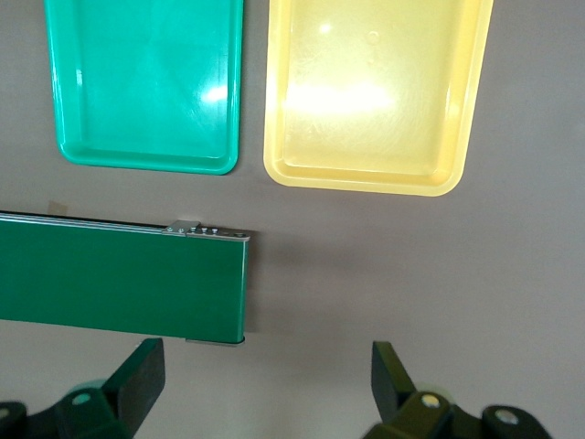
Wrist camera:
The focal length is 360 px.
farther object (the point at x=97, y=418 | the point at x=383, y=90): The point at x=383, y=90.
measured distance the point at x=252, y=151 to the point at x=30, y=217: 31.6 centimeters.
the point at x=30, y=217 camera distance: 47.9 centimeters.
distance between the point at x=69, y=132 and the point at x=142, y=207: 14.1 centimeters.
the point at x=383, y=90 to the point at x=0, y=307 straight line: 61.4 centimeters.
